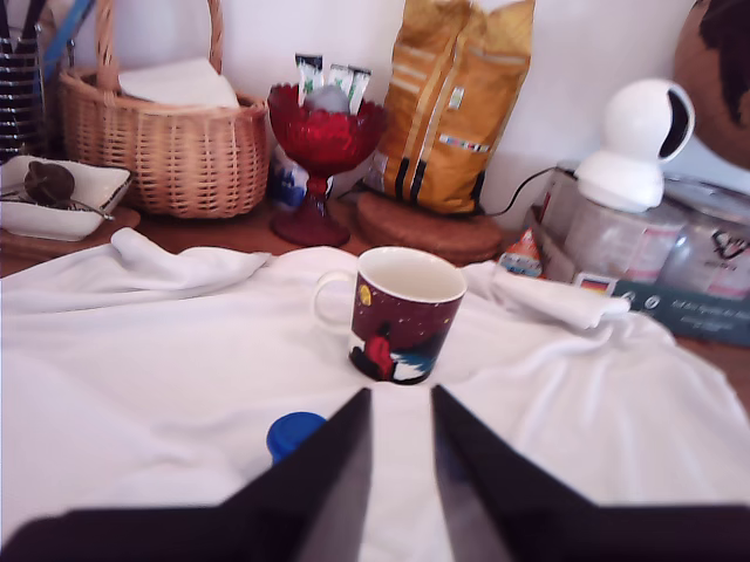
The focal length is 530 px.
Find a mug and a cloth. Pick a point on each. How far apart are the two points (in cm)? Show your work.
Mug: at (417, 307), depth ≈ 35.8 cm
Cloth: at (155, 363), depth ≈ 35.9 cm
Offset in the image plane ≈ 18.1 cm
Depth offset = 35.9 - 35.8 = 0.1 cm
Straight-line distance = √(offset in the image plane² + depth offset²) = √(18.1² + 0.1²) = 18.1 cm
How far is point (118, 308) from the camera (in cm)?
39.4
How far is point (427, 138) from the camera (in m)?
0.614
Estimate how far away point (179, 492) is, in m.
0.276
